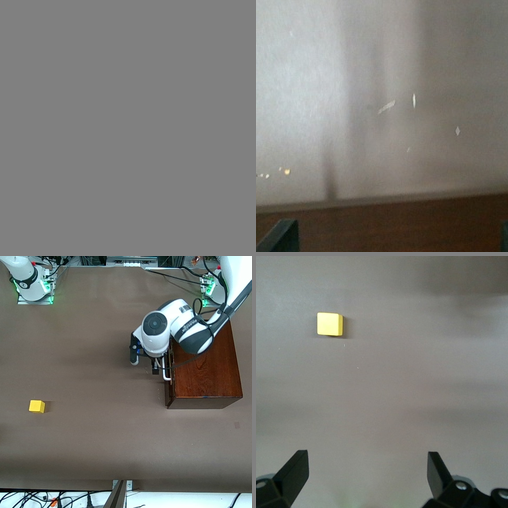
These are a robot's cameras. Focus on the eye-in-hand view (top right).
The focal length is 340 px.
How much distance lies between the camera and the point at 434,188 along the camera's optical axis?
0.311m

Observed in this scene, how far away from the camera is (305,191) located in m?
0.309

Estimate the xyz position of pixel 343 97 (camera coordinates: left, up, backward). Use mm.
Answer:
(31, 24, -287)

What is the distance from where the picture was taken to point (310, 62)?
27.9 centimetres

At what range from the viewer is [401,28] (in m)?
0.273

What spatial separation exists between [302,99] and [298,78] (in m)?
0.018

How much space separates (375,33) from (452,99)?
8.5 cm

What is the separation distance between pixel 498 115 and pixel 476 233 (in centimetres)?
10.3

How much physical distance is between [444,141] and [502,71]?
0.261ft

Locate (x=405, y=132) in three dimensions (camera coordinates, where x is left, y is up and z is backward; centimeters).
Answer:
(-2.1, -0.5, -29.6)

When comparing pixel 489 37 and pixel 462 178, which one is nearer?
pixel 489 37

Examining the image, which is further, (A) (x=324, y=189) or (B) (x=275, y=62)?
(A) (x=324, y=189)

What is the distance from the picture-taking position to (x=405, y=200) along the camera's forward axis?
31.4 cm

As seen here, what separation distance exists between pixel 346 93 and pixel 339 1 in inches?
2.88

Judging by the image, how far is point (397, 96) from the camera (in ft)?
0.944

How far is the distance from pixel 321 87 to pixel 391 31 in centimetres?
7.4

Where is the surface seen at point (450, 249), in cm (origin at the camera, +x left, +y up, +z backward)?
(-4.7, -8.4, -23.7)

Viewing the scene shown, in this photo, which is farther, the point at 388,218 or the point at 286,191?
the point at 286,191

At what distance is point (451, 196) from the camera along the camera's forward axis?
31.3cm

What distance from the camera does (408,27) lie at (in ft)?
0.894

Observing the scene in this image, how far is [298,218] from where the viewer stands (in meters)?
0.294
